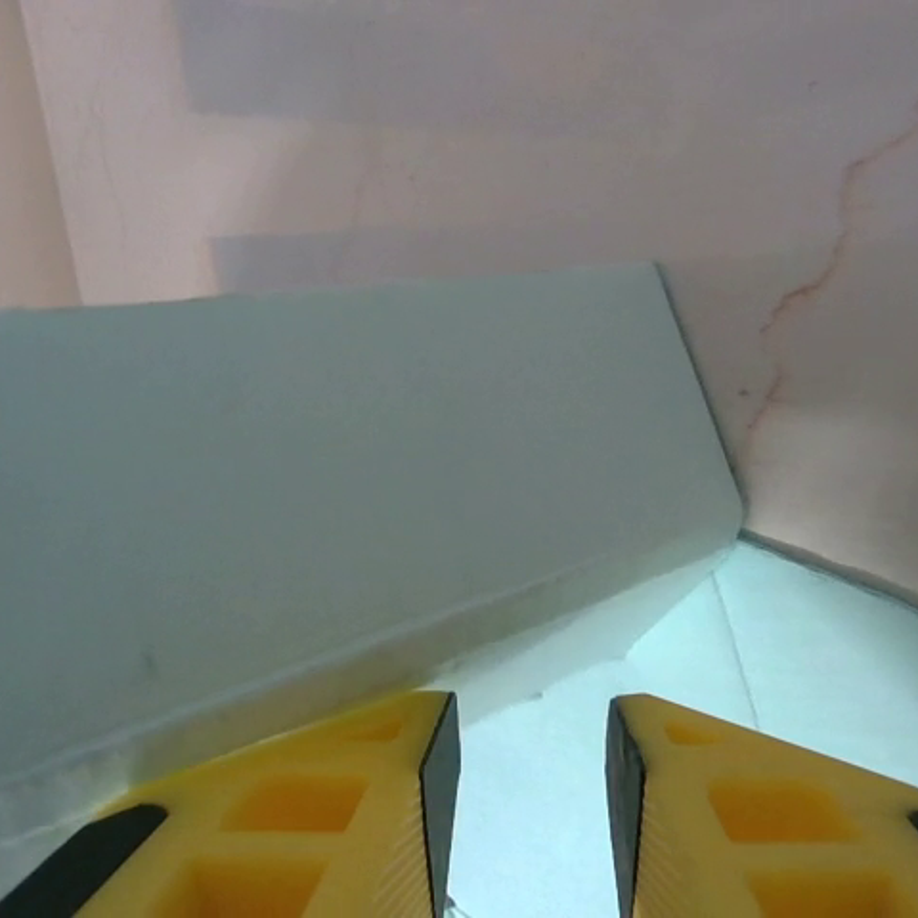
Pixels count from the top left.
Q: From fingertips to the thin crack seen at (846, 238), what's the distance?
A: 7.1 cm.
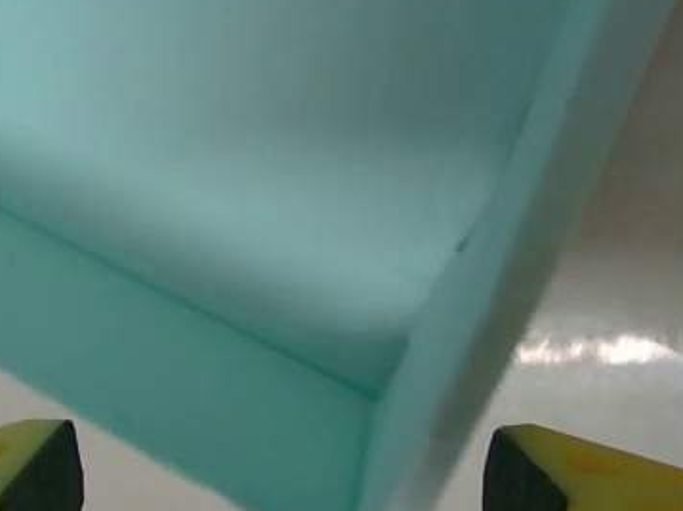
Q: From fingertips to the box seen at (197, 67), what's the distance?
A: 7.5 cm.
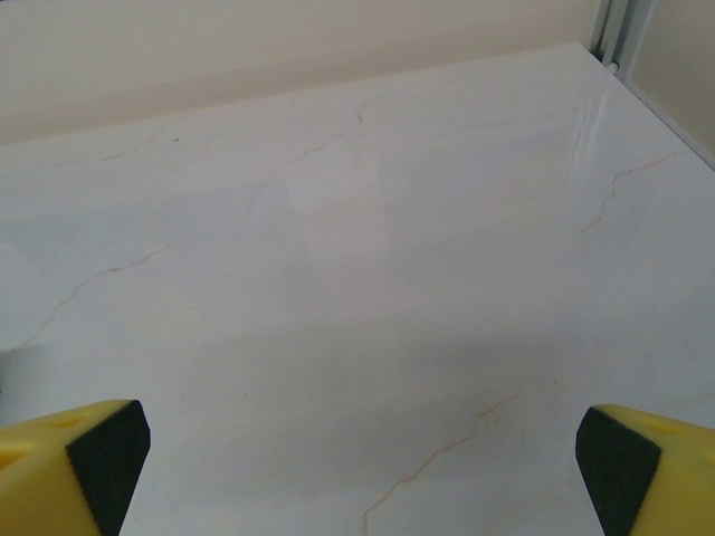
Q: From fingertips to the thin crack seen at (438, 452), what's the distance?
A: 13.5 cm.
